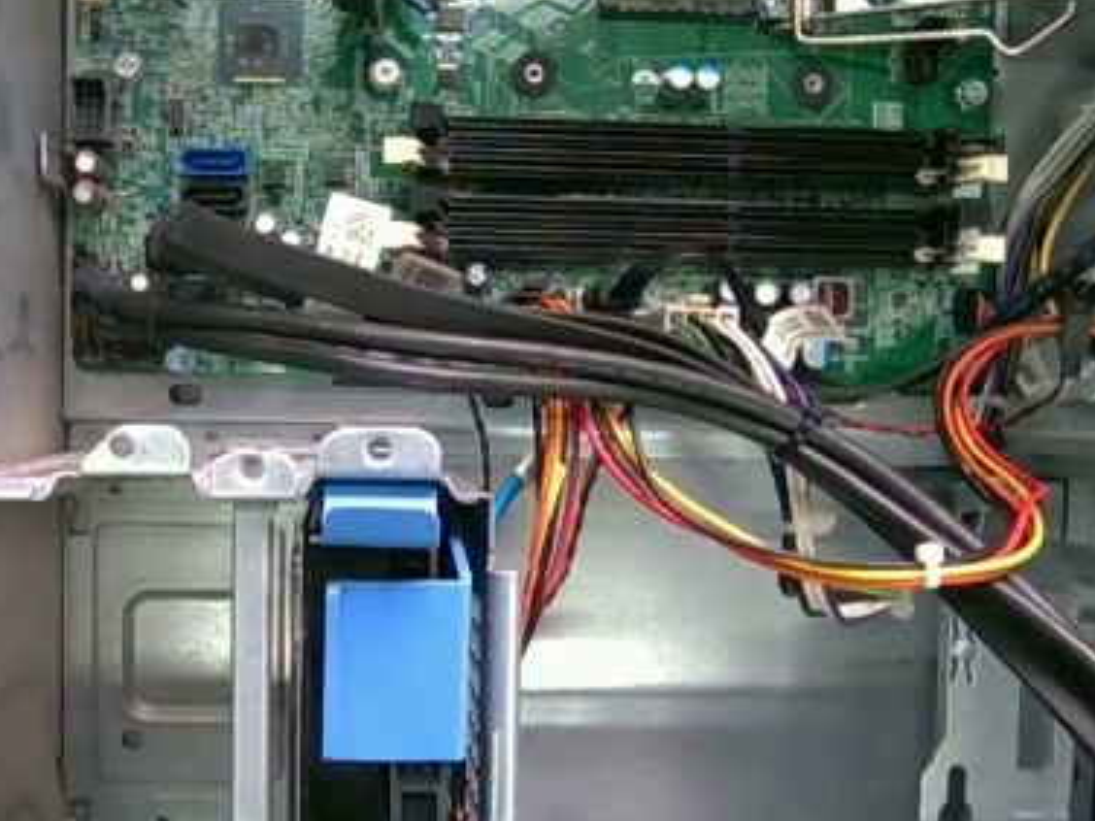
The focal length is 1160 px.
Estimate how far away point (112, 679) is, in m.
0.320
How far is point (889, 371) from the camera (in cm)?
31.3
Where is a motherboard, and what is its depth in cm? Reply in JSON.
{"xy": [432, 16], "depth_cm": 30.2}
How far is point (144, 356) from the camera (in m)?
0.298
